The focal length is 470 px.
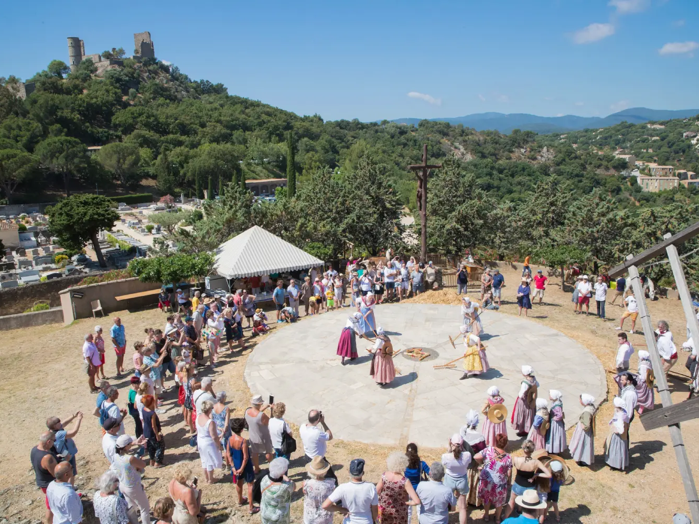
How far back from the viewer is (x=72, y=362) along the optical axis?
12859 mm

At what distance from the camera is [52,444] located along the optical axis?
609 centimetres

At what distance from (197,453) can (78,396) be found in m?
4.51

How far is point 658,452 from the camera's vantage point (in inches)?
294

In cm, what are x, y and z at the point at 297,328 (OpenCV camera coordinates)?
(-154, 196, 1377)

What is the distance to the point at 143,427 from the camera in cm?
723

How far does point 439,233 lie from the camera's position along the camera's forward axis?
26.5 metres

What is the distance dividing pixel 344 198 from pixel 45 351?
16.6 m

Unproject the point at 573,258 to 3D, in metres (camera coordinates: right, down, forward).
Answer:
(8.86, -0.14, 18.63)

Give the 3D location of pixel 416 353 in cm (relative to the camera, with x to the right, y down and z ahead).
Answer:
(163, 223, 1146)

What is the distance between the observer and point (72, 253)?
37.4 m

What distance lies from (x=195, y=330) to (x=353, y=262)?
960cm

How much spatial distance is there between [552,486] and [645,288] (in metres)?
13.8

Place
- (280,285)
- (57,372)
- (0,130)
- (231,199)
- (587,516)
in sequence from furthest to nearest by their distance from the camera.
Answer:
1. (0,130)
2. (231,199)
3. (280,285)
4. (57,372)
5. (587,516)

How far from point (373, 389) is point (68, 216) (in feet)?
108

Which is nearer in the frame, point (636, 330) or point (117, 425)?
point (117, 425)

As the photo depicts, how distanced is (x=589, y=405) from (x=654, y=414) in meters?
3.26

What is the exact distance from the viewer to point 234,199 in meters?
23.1

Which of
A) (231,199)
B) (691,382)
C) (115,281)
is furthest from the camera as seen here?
(231,199)

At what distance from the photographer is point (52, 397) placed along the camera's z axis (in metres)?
10.5

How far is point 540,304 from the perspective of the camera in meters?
16.1

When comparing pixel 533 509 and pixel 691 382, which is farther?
pixel 691 382

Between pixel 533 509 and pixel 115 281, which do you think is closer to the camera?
pixel 533 509
